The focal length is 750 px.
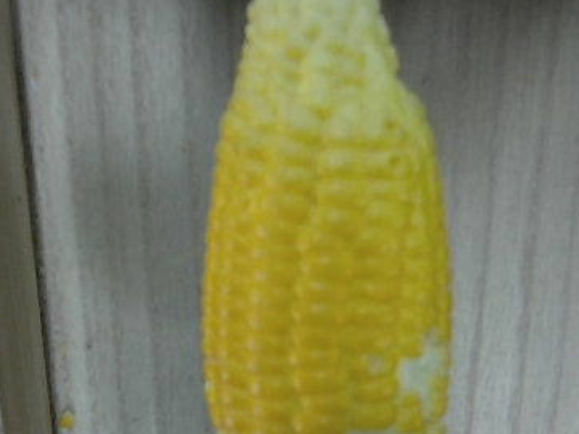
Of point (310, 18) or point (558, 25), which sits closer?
point (310, 18)

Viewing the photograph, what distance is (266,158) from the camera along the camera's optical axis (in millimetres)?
115

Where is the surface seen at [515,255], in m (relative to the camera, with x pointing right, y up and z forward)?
(0.064, -0.011, 0.216)

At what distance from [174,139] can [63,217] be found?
0.04 meters

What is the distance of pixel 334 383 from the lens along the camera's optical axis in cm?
11.7

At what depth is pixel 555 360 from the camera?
0.744ft

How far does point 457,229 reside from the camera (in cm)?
21.3

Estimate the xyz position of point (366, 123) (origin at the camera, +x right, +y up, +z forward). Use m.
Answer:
(0.012, 0.014, 0.114)

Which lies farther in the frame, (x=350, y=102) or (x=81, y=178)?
(x=81, y=178)

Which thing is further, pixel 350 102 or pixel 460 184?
pixel 460 184

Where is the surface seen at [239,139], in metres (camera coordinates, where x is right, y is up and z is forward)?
(-0.008, 0.012, 0.118)

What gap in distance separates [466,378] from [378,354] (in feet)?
0.39

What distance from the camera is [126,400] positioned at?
0.723ft

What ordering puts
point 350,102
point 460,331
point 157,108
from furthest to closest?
point 460,331 > point 157,108 > point 350,102

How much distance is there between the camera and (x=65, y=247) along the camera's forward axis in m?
0.21

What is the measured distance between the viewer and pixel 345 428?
120mm

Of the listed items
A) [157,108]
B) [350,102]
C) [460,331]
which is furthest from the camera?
[460,331]

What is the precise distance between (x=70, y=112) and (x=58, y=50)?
0.02 meters

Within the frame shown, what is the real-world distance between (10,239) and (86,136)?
3.5cm

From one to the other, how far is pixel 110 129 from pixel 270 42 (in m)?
0.09

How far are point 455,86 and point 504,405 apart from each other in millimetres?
99

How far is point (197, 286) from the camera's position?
0.699 ft

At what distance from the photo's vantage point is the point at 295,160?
11.4cm
